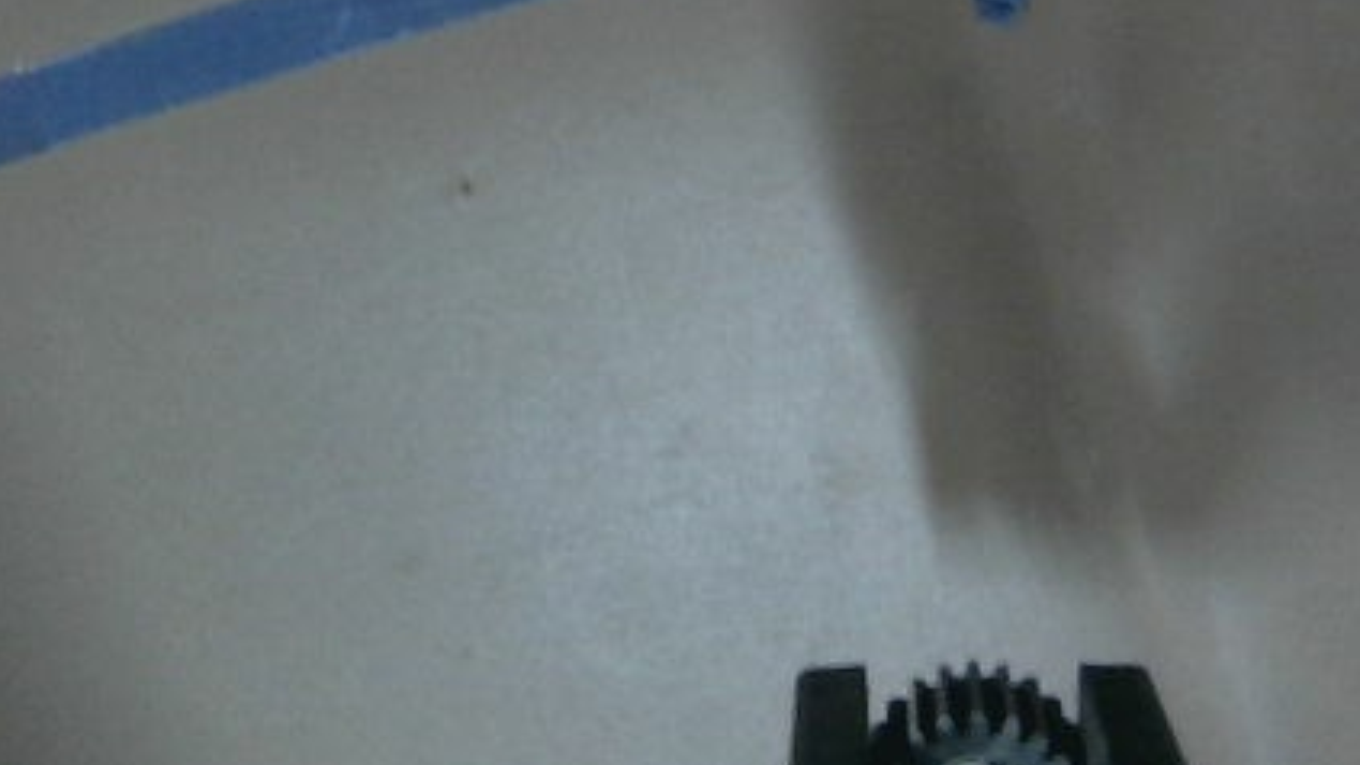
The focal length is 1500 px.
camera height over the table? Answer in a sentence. The camera is at 169 millimeters.
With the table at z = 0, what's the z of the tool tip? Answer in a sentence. I'd estimate 27 millimeters.
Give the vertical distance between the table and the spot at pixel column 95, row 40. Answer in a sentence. It's 0 millimeters up.
